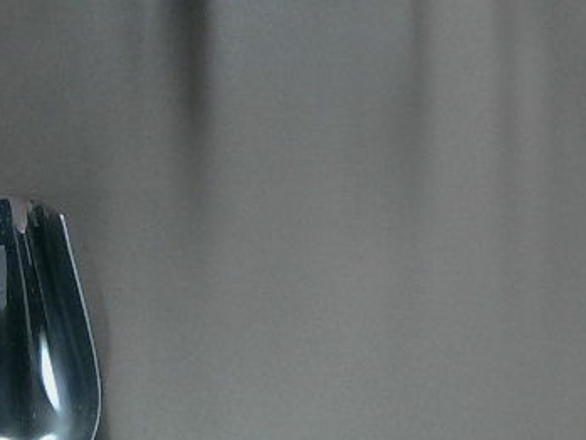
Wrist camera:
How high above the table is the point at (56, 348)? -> Approx. 23 millimeters
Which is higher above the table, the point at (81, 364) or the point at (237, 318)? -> The point at (81, 364)
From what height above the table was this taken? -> Approx. 390 millimeters
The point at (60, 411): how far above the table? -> Approx. 30 millimeters
